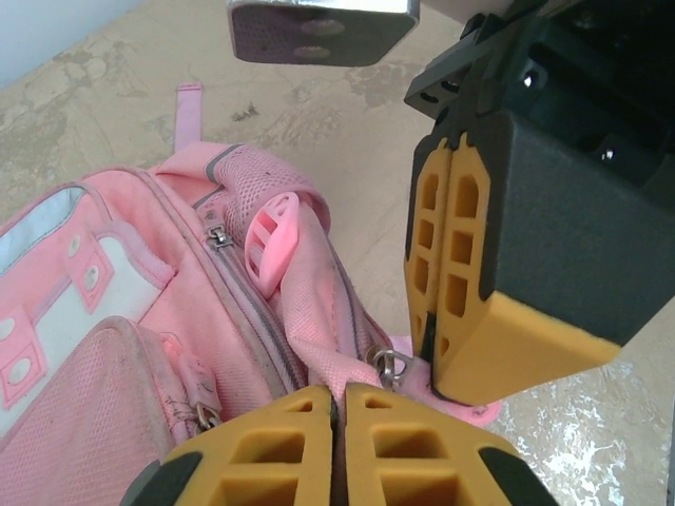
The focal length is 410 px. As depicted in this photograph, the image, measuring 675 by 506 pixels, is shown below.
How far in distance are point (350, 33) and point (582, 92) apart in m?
0.054

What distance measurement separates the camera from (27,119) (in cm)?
43.6

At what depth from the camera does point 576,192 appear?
0.266 feet

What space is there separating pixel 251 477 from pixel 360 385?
3.3 centimetres

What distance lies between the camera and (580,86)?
86 millimetres

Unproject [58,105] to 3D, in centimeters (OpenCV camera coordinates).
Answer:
(-30.3, -16.0, 44.9)

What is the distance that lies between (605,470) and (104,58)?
63.5 centimetres

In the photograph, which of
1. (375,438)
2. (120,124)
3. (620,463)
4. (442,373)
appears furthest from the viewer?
(120,124)

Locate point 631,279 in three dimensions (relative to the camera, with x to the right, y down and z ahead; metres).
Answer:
(0.063, 0.006, 0.086)

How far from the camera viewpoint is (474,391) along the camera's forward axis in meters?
0.105

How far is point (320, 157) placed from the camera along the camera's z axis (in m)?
0.407

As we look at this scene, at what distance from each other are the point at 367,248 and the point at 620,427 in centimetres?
21.6

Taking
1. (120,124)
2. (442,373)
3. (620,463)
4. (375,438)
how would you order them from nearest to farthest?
(375,438)
(442,373)
(620,463)
(120,124)

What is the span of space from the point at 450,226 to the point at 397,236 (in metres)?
0.255

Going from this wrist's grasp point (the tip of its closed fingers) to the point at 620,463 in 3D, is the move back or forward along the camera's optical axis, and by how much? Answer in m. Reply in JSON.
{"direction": "forward", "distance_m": 0.166}

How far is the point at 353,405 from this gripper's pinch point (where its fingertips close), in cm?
1.6

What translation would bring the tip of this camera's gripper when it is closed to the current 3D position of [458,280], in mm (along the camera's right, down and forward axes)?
(30, -27, 7)

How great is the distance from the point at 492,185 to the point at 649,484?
0.283m

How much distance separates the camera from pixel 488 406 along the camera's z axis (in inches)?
4.41

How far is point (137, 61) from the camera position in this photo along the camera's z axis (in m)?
0.495

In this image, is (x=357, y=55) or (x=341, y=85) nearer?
(x=357, y=55)

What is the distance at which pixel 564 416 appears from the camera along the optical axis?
274mm

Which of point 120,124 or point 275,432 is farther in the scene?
point 120,124

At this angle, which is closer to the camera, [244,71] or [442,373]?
[442,373]

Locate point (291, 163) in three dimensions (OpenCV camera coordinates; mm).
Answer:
(-41, -85, 403)

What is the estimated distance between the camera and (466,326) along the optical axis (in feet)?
0.300

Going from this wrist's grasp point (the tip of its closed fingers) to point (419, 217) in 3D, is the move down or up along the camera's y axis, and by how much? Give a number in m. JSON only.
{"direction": "up", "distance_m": 0.044}
